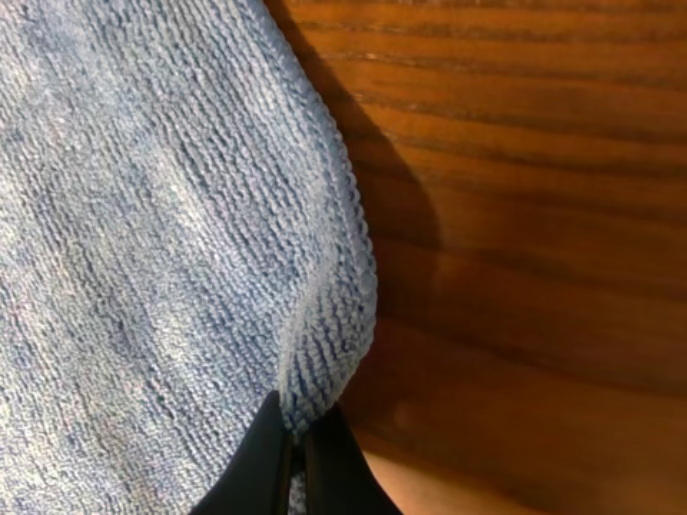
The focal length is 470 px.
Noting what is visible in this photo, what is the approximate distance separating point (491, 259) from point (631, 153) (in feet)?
0.091

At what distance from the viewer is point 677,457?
0.084 meters

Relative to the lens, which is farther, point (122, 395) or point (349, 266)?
point (122, 395)

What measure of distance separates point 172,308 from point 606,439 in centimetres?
8.9

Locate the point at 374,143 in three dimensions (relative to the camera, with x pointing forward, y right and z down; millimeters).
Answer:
(90, 6, -22)

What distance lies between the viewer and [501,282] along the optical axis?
0.287 ft

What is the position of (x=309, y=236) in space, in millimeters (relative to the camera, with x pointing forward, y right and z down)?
(93, -7, -4)

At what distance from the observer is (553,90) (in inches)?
3.25

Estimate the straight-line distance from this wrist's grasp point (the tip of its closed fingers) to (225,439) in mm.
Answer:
19

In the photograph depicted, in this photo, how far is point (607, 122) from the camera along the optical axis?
81mm

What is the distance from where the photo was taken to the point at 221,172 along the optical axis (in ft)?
0.315

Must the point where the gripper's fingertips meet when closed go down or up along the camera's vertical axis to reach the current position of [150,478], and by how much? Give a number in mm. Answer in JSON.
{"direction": "down", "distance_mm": 19}

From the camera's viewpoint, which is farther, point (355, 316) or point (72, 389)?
point (72, 389)

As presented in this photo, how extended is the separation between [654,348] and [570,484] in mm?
29

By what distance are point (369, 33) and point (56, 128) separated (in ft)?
0.251

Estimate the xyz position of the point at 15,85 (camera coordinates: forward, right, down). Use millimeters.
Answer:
(106, -81, -43)

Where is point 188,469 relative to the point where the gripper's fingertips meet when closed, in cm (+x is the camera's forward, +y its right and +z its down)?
(1.0, -2.6, 1.5)

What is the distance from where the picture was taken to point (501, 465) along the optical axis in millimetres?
91

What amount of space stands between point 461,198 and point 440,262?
1.2 centimetres

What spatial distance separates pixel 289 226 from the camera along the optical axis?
0.094 meters

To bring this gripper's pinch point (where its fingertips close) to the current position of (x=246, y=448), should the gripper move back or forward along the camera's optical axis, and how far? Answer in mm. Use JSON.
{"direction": "back", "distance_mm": 23}

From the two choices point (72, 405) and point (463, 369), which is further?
point (72, 405)

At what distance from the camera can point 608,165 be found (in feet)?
0.268

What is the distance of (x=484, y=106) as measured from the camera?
0.085m
